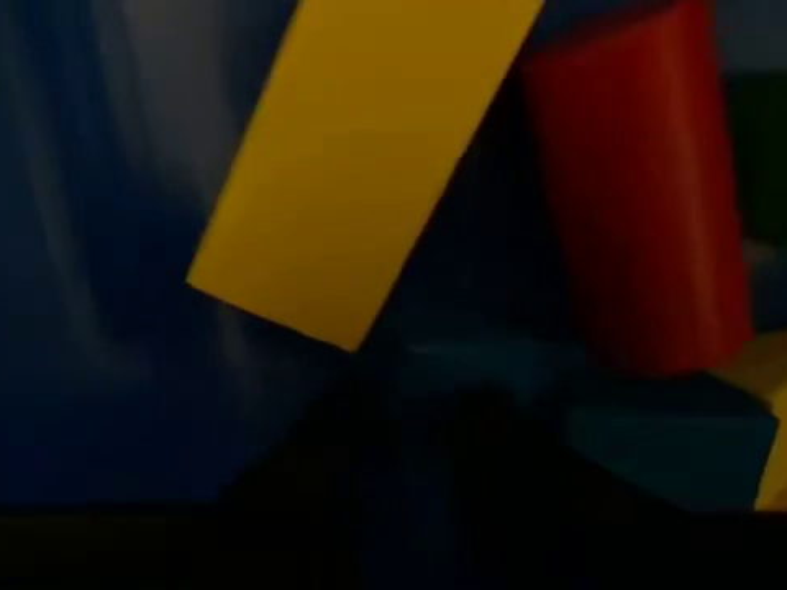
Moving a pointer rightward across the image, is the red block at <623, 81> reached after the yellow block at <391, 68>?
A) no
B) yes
B
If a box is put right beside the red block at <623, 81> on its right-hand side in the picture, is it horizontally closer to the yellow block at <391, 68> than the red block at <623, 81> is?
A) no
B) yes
A
